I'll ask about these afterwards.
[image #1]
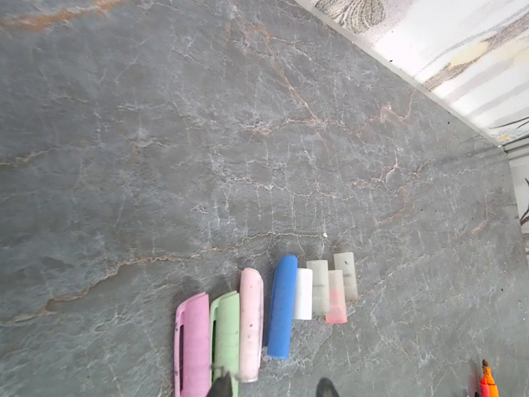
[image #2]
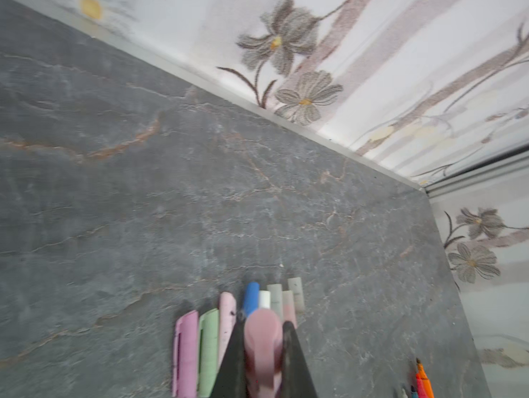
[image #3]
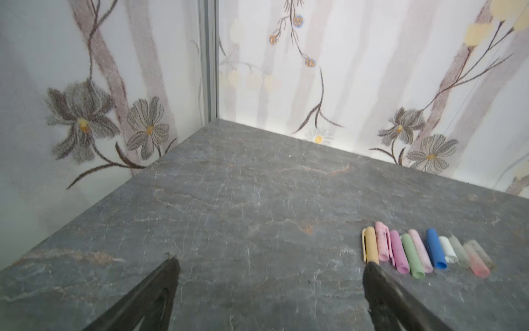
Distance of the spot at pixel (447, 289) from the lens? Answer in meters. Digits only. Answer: 0.226
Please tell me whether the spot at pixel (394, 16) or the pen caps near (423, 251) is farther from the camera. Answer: spot at pixel (394, 16)
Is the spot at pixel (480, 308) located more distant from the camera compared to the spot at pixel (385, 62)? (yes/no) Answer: no
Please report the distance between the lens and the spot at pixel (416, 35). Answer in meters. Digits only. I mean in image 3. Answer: 0.380
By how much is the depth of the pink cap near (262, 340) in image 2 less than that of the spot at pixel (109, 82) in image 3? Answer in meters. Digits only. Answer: 0.193
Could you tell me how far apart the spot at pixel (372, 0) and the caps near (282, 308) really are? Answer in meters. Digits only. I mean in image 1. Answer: 0.323
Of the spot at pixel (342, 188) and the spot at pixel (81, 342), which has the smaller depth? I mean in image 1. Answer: spot at pixel (81, 342)
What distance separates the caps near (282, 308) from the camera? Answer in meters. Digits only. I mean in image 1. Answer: 0.179
